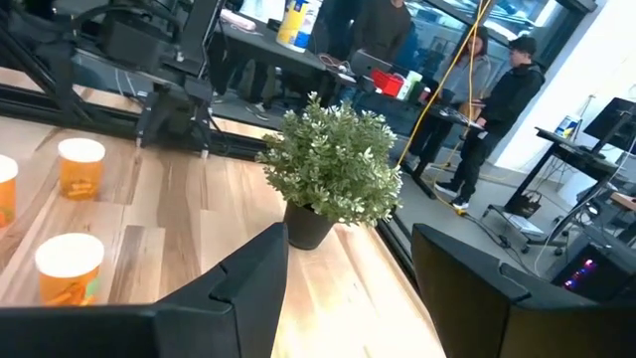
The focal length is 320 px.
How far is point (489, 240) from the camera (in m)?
2.87
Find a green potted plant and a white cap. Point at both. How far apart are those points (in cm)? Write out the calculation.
Green potted plant: at (332, 174), depth ≈ 39.8 cm
White cap: at (78, 149), depth ≈ 38.4 cm
Gap in the image plane ≈ 30.7 cm
Depth gap = 39.8 − 38.4 = 1.4 cm
Straight-line distance = √(gap in the image plane² + depth gap²) = √(30.7² + 1.4²) = 30.7 cm
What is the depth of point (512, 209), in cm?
326.9
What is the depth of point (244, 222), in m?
0.49
